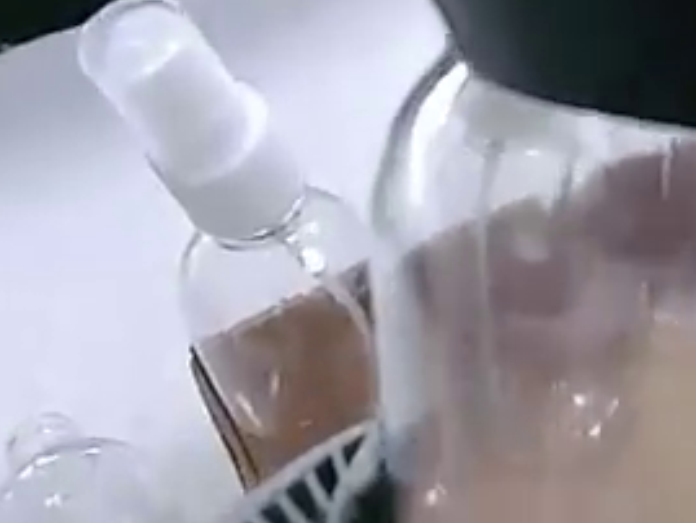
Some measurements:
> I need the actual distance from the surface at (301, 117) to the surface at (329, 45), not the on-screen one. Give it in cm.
Approx. 3.0 centimetres.
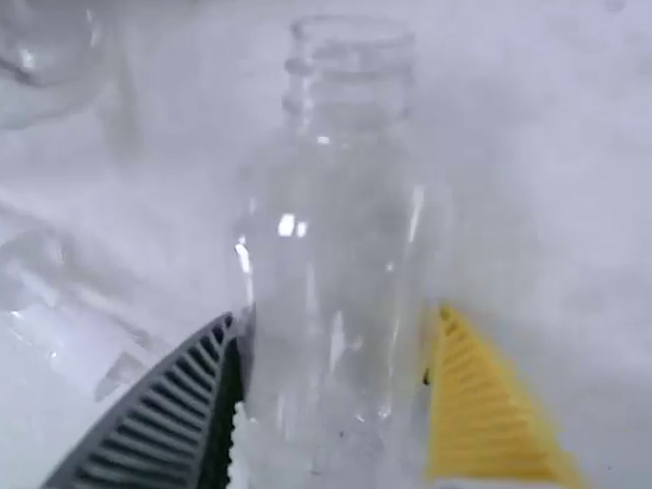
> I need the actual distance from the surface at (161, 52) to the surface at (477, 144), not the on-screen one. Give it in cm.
Approx. 6.9 centimetres.
